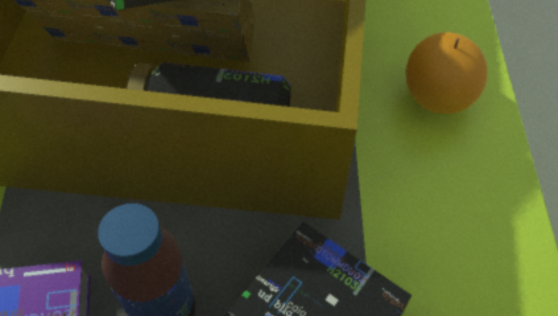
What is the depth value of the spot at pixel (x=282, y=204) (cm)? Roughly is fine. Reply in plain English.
Close to 47 cm.
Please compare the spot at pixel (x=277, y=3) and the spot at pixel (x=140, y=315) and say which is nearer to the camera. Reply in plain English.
Closer: the spot at pixel (x=140, y=315)
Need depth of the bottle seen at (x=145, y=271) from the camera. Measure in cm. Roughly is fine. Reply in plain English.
I'd estimate 35 cm.
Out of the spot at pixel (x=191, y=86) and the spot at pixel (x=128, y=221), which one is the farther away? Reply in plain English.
The spot at pixel (x=191, y=86) is the more distant one.
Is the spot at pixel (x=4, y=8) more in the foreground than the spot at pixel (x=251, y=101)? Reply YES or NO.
NO
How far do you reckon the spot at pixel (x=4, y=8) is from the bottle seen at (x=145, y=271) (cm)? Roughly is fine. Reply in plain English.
That's roughly 31 cm.
